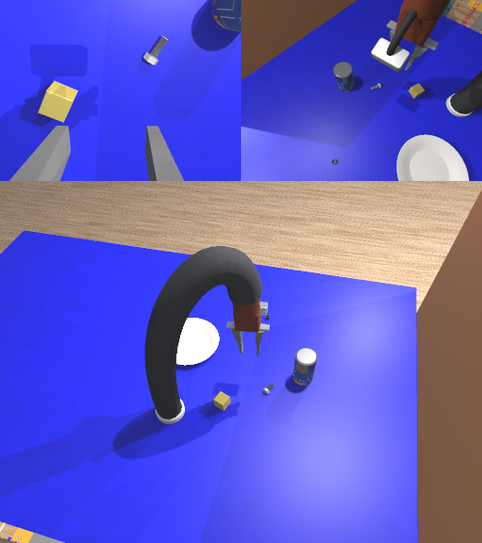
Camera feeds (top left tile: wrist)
Counting only the direction the gripper points, the bolt is ahead of the jaw tips by 19.0 cm.
Straight-line range from the fingertips to the cube: 19.0 cm.
In this image, the bolt sits on the gripper's right.
